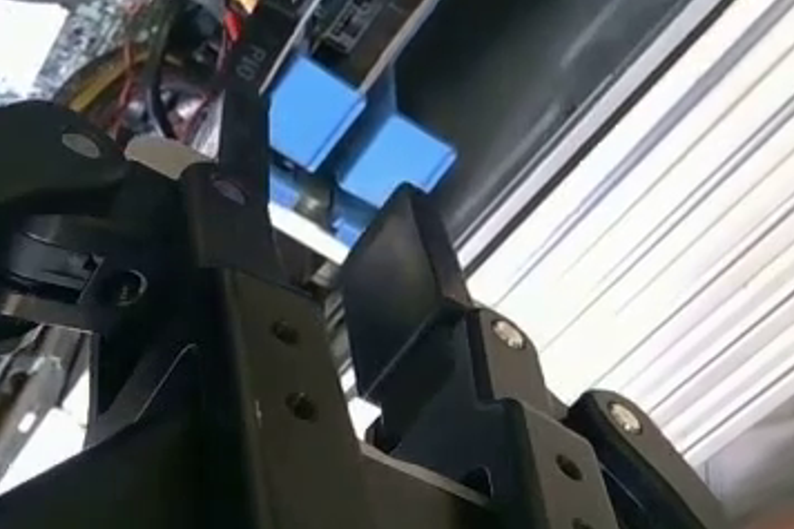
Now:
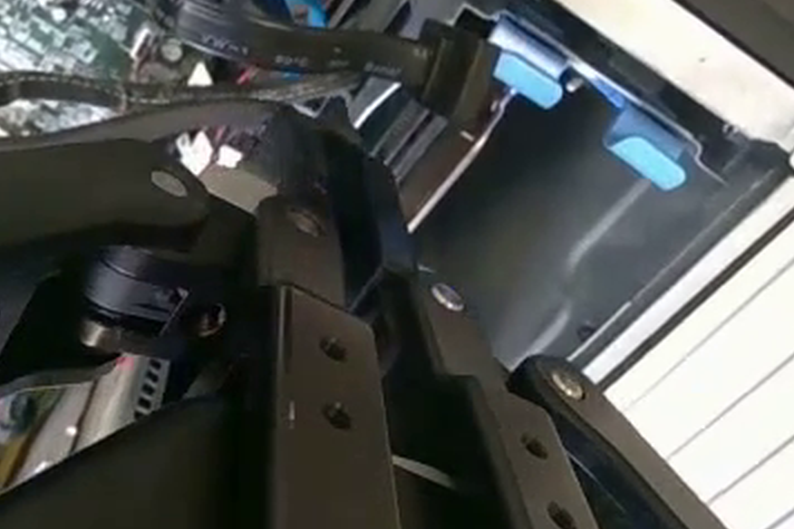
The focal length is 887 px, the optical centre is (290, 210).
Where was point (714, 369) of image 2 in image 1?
[698, 240]
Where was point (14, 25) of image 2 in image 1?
out of view
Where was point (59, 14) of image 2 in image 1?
out of view
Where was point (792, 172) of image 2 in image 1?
out of view
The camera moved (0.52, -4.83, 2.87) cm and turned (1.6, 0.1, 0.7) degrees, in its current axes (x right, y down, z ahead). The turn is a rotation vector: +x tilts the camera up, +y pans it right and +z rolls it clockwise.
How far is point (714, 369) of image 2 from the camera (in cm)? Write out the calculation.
Same point in image 1: (698, 240)
Lens distortion: small
With the camera's turn undone = (698, 240) rotated by (-1.6, -0.1, -0.7) degrees = (697, 260)
Shift in y = 260 - 369 = -109 px
Pixels from centre = 260 - 210 = 50 px
Depth = (focal length · move down - pixels from centre · move ahead) / shift = (887 · (-4.83) - 50 · 2.87) / (-109) = (-4284.21 - 143.5) / (-109) = -4427.71 / (-109) = 40.6 cm
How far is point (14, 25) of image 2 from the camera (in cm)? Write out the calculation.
Same point in image 1: out of view, so can't triangulate
Depth ≈ 31.1 cm
